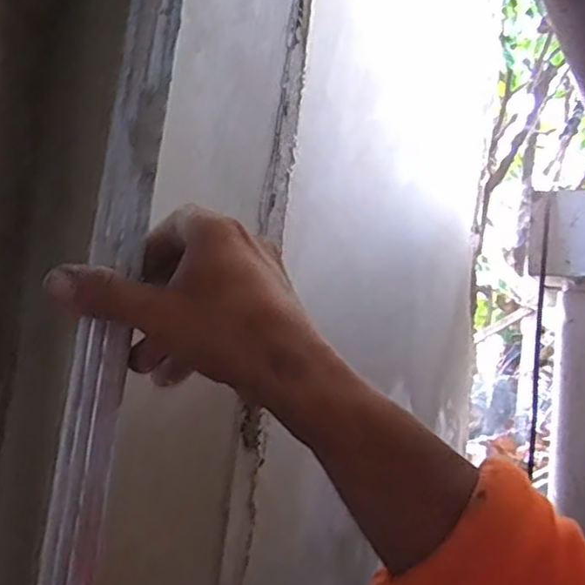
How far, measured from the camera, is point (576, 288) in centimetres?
120.5

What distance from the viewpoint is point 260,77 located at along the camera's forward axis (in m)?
0.503

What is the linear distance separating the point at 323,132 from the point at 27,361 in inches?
16.14

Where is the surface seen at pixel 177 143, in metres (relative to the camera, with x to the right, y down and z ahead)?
(-0.072, -0.094, 0.413)

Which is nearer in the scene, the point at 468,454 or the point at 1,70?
the point at 1,70

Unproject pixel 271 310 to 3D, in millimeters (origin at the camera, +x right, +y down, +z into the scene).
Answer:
(-10, 8, 312)

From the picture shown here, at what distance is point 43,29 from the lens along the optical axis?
39.3 centimetres

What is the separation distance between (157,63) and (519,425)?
240.4 centimetres

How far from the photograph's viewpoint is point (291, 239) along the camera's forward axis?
0.672 m

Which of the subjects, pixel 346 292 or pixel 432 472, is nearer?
pixel 432 472

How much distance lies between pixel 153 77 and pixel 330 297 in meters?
0.425

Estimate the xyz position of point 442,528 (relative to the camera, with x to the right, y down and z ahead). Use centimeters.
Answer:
(6.8, 10.6, 30.7)

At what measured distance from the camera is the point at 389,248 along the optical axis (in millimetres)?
864

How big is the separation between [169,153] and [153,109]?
0.163 feet

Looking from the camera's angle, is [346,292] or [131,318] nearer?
[131,318]

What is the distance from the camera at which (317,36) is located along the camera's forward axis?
0.657 meters

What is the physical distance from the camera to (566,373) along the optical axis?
1146 mm

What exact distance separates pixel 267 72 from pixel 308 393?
0.980 feet

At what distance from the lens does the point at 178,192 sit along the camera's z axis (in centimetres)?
41.3

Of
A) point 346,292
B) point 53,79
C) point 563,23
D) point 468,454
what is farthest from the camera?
point 468,454

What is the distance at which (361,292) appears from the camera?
806mm

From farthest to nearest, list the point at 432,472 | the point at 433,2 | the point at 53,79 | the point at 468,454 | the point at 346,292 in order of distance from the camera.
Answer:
the point at 468,454 → the point at 433,2 → the point at 346,292 → the point at 53,79 → the point at 432,472

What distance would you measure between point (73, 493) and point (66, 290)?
0.105 metres
